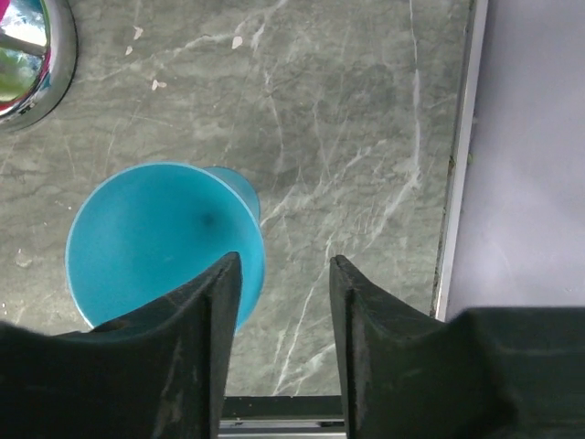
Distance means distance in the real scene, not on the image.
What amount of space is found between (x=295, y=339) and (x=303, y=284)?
0.178ft

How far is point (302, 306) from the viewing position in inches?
13.15

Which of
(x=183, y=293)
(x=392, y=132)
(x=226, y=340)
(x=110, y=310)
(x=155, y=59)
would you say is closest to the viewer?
(x=183, y=293)

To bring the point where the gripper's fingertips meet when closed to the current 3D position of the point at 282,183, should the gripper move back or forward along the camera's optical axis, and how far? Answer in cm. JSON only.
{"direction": "forward", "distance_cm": 16.4}

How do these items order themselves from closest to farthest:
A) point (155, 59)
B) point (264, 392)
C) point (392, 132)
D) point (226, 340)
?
point (226, 340)
point (155, 59)
point (392, 132)
point (264, 392)

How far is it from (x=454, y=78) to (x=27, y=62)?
1.118ft

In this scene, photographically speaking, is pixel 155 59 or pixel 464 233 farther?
pixel 464 233

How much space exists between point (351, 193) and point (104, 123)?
215 millimetres

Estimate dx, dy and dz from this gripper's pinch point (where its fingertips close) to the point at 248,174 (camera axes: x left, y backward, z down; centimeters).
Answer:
(4.1, -16.0, -5.3)

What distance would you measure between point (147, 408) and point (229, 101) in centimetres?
26.9

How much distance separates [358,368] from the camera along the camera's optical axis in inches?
3.62

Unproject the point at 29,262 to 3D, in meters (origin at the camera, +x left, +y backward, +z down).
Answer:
(0.228, -0.301, 0.038)

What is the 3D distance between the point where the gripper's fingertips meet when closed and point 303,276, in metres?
0.184

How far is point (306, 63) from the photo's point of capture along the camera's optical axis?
0.985 ft

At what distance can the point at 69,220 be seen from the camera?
29.9 centimetres

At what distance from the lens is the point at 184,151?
0.301m

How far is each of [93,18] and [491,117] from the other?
1.152ft

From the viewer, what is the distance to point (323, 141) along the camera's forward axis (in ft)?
1.024

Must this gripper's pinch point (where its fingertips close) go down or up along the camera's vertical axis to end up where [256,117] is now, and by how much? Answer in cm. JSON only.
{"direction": "up", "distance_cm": 10.1}

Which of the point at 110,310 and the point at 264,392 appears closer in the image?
the point at 110,310

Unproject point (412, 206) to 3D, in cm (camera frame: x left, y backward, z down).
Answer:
(-10.4, -33.0, -1.0)

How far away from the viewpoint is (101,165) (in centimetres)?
29.5

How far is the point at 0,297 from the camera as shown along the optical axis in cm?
30.3

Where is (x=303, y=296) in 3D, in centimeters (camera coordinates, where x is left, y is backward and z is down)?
(-0.4, -33.3, 7.4)

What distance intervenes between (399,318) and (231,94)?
262mm

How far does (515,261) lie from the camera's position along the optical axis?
11.98 inches

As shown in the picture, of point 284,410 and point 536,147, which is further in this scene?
point 284,410
